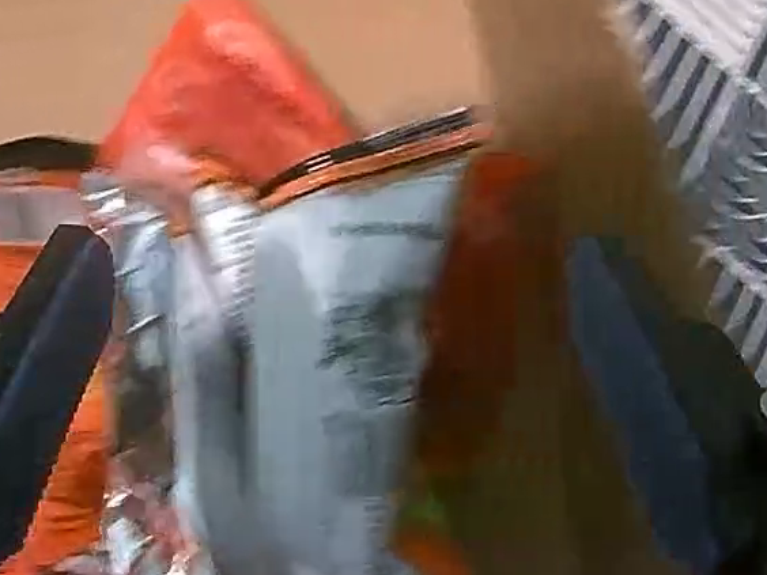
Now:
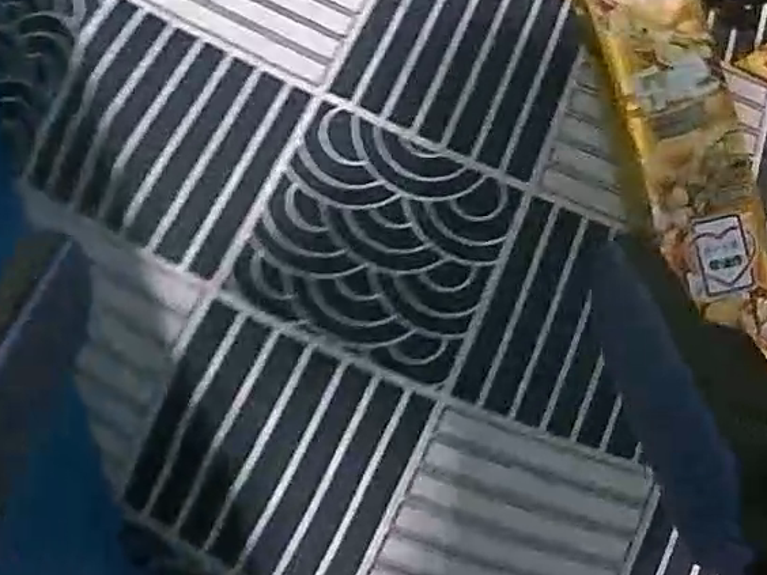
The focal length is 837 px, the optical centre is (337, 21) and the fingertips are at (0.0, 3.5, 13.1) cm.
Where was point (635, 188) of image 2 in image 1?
out of view
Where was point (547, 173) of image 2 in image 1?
out of view
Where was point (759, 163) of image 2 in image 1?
out of view
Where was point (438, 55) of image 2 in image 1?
out of view
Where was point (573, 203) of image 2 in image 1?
out of view
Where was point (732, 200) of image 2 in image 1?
out of view
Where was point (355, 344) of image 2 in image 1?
[758, 273]
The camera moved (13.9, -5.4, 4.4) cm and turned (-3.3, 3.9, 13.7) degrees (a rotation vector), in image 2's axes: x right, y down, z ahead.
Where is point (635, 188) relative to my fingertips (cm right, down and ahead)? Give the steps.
Match in image 1: out of view, so can't triangulate
Depth ≈ 23.8 cm
Right of the camera ≈ 9.0 cm
Down from the camera ≈ 5.0 cm
Offset = (right, down, depth) − fingertips = (9.0, 5.0, 23.8) − (0.0, 3.5, 13.1) = (9.0, 1.5, 10.7) cm
Between the fingers? no
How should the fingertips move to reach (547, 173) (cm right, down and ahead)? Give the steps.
Match in image 1: out of view, so can't triangulate
Depth ≈ 26.0 cm
Right of the camera ≈ 6.8 cm
Down from the camera ≈ 4.9 cm
Offset = (right, down, depth) − fingertips = (6.8, 4.9, 26.0) − (0.0, 3.5, 13.1) = (6.8, 1.4, 12.9) cm
Between the fingers? no
